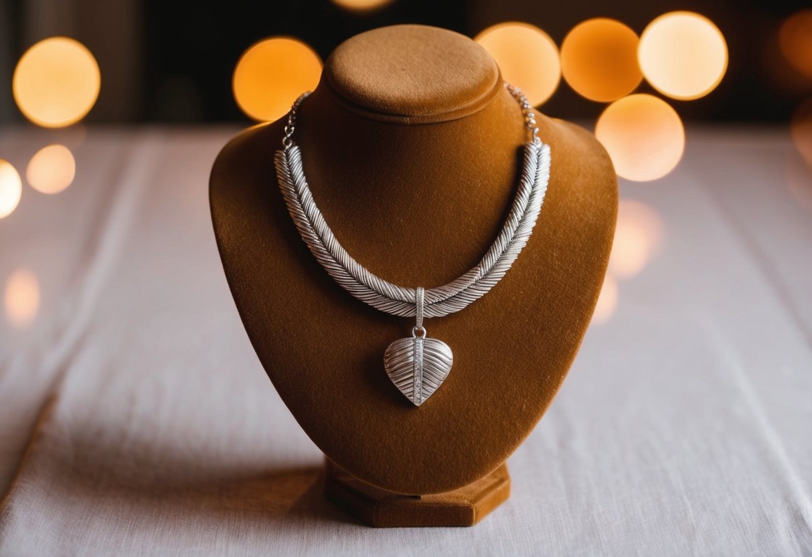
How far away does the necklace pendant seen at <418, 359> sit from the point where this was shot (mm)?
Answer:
Approximately 625 mm.
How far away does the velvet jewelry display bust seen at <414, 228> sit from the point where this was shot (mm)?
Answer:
Approximately 645 mm.
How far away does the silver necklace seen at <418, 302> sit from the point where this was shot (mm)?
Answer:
Approximately 633 mm.
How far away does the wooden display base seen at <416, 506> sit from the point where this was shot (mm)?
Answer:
Approximately 660 mm.
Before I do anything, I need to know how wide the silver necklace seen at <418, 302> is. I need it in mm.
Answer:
Approximately 152 mm.
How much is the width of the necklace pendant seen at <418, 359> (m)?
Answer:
Approximately 0.032 m.
